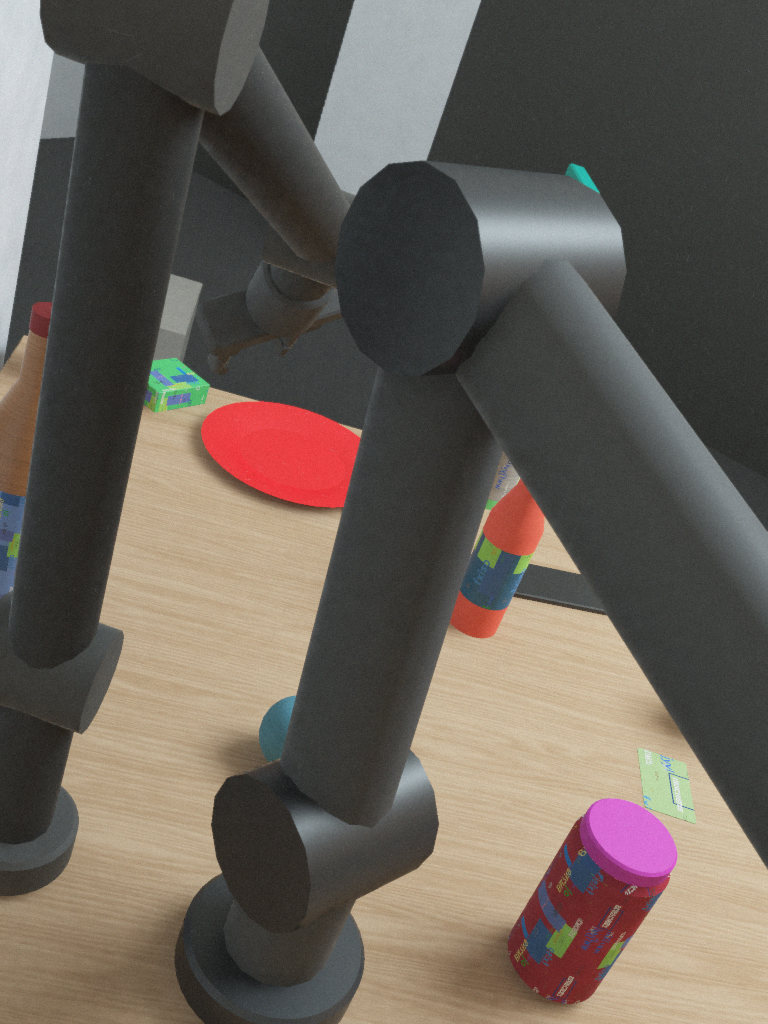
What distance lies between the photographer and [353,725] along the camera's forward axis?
2.104ft

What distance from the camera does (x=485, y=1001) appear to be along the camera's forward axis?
2.739ft

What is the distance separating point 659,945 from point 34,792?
1.740ft

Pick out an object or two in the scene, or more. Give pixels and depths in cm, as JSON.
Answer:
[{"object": "plate", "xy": [283, 451], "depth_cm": 141.6}, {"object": "box", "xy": [174, 386], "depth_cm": 141.2}]

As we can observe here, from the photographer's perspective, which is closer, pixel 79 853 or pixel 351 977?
pixel 351 977

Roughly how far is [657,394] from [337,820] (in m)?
0.332

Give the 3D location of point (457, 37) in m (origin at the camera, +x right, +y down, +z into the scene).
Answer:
(0.273, -1.761, 4.144)

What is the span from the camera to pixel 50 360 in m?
0.568

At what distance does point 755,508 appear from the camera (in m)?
4.054

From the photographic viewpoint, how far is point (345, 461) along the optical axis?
1443 mm

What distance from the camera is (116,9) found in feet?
1.471

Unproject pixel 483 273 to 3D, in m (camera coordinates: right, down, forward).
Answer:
(0.044, -0.105, 0.492)

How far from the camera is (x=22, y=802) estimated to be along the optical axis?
754mm

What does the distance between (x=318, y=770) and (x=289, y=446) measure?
2.659 feet

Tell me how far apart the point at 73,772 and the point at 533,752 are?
1.452ft

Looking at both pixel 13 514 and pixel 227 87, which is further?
pixel 13 514

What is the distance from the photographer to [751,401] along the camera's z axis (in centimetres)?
426.8

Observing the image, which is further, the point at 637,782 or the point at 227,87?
the point at 637,782
